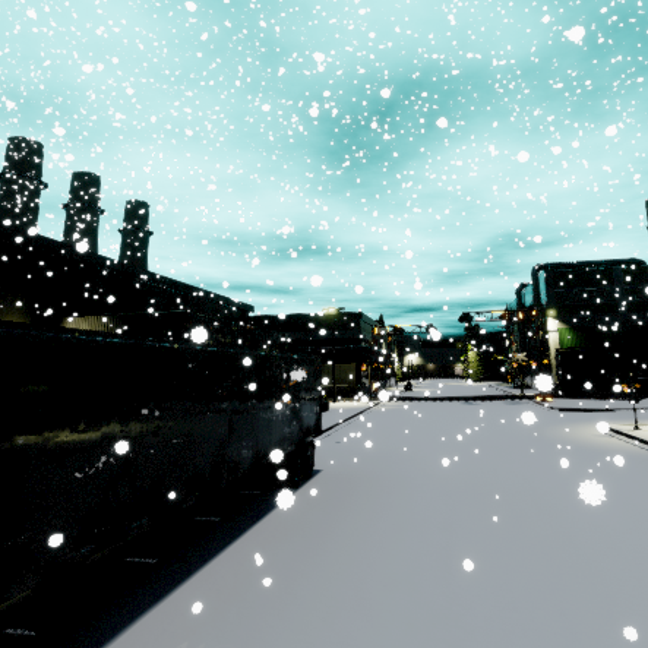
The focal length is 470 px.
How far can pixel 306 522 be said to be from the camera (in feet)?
37.7

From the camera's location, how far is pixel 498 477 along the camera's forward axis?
15.2m

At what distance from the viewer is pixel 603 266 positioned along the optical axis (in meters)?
55.0

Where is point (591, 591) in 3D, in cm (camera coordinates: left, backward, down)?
(-421, -742, 415)

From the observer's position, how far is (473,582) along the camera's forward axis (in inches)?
313

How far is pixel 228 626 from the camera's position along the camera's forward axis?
7.08 m

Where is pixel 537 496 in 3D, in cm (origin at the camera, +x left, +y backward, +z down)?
(-587, -1283, 466)

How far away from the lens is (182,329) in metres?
25.0

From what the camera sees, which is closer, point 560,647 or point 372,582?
point 560,647

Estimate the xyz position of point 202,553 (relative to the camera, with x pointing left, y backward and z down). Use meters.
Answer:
(2.31, -9.91, 4.44)

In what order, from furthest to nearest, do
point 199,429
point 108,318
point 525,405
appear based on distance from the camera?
point 525,405
point 108,318
point 199,429

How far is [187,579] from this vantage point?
8.72 meters

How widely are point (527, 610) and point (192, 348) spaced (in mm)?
6798

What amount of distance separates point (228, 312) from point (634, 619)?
45554 millimetres

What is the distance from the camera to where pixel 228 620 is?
7.23 meters

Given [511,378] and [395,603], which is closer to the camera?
[395,603]

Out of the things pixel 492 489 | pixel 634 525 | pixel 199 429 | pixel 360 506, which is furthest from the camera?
pixel 492 489

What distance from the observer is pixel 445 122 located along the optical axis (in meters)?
6.91

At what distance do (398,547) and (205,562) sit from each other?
3.69 meters

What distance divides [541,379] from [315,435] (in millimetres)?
13150

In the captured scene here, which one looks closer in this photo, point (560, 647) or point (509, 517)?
point (560, 647)

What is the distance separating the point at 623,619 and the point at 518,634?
1.59 meters

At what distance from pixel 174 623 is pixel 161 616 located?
35 cm
